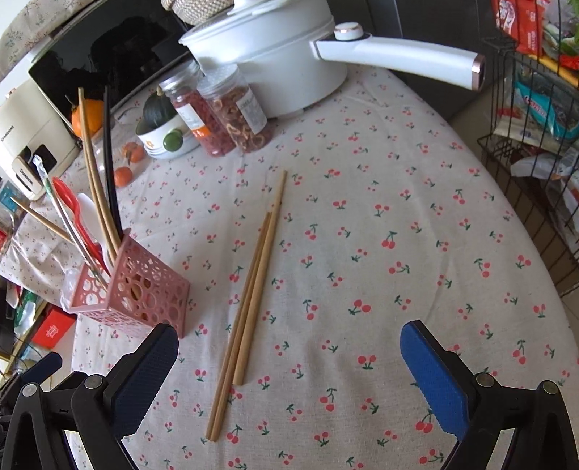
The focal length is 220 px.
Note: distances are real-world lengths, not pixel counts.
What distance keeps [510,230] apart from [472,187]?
0.197ft

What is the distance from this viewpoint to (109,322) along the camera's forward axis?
209mm

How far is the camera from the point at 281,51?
277 millimetres

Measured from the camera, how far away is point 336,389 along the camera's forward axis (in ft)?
0.587

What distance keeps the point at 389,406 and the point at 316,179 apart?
0.239 metres

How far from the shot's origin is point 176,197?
373 millimetres

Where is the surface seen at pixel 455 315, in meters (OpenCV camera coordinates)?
(0.126, 0.055, 0.174)

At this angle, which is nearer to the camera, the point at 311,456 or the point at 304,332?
the point at 311,456

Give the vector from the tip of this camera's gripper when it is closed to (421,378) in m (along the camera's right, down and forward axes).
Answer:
(0.050, 0.016, -0.043)

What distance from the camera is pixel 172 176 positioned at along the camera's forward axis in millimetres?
407

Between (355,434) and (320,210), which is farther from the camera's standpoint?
(320,210)

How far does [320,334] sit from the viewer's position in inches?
8.14

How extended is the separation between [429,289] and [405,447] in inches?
4.93

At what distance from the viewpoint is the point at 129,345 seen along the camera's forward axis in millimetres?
266

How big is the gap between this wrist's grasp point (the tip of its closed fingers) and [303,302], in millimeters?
100

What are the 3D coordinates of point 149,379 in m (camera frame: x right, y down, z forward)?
(-0.053, 0.051, 0.081)

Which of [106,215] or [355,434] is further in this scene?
[106,215]

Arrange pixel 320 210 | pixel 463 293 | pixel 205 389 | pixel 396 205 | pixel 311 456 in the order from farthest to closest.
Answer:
pixel 320 210 → pixel 396 205 → pixel 205 389 → pixel 463 293 → pixel 311 456

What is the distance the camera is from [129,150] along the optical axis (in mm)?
473

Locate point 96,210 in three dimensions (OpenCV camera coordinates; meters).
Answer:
(-0.167, -0.028, 0.185)

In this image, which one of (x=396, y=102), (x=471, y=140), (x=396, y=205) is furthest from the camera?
(x=471, y=140)

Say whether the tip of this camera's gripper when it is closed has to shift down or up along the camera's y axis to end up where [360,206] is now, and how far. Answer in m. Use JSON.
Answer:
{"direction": "up", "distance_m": 0.072}

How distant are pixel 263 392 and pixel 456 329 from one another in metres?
0.160

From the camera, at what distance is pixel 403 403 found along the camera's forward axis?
0.506 feet

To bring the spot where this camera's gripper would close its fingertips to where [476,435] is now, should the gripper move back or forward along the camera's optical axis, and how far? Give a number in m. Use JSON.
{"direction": "back", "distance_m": 0.086}

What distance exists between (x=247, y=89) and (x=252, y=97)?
0.045ft

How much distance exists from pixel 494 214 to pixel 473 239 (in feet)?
0.123
